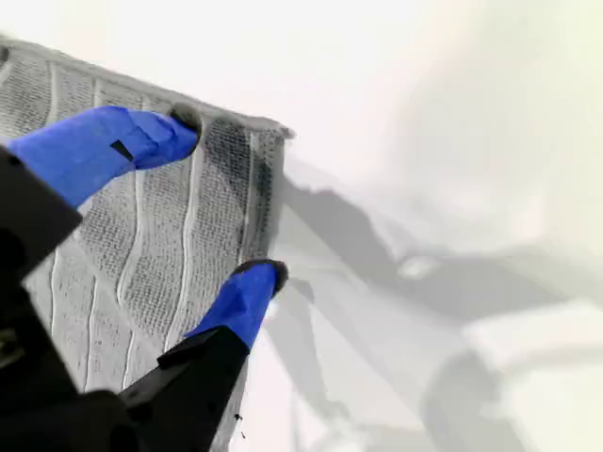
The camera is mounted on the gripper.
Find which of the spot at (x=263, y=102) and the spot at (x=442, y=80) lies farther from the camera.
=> The spot at (x=263, y=102).
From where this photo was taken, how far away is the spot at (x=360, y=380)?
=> 5.6 inches.
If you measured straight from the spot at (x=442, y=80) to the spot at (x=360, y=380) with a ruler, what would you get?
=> 3.8 inches.
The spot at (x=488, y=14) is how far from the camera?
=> 4.1 inches.
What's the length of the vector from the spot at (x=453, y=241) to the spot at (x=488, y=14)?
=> 2.3 inches.
